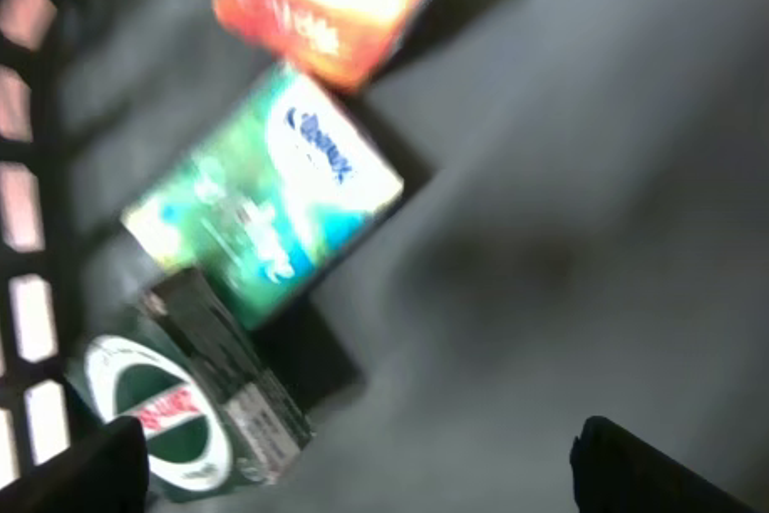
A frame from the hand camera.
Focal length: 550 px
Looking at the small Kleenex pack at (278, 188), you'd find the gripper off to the right in this shot.
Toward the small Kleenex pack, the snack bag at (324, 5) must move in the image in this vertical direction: down.
